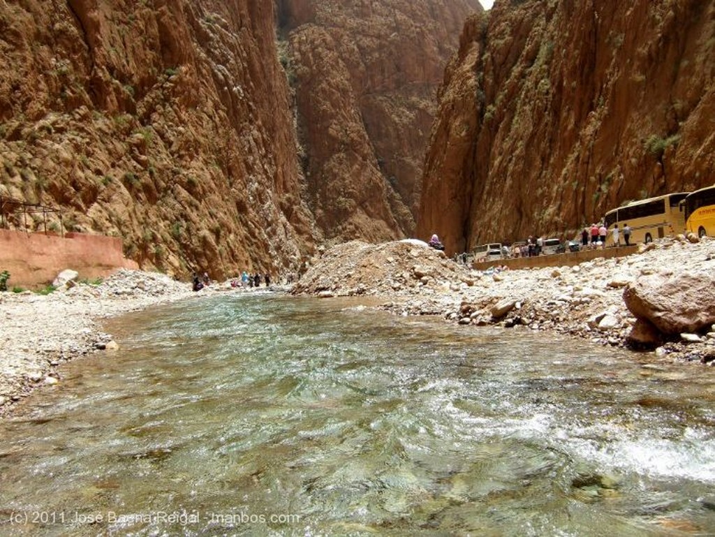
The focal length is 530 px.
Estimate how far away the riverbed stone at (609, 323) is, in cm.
854.7
